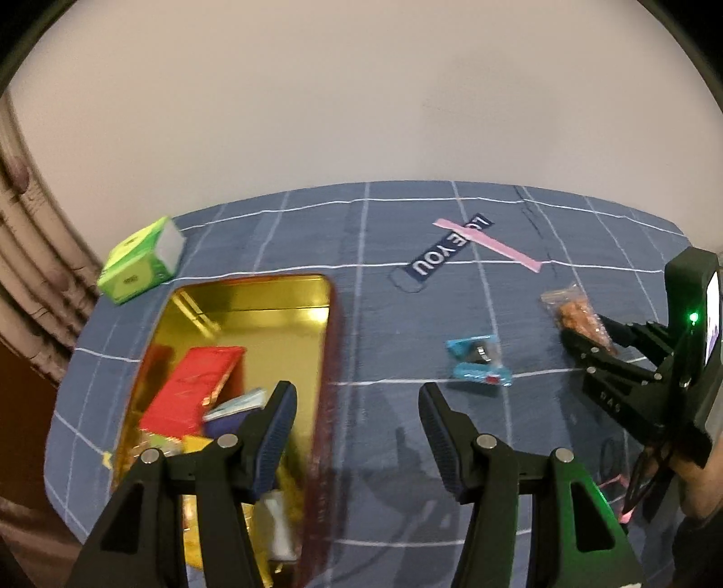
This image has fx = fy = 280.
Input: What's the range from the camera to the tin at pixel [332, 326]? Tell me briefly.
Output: Looks like 7.7 in.
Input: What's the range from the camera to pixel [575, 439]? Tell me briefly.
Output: Looks like 5.9 in.
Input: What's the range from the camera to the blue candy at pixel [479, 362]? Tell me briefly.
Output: Looks like 7.2 in.
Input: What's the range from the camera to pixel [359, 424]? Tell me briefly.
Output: Looks like 7.7 in.
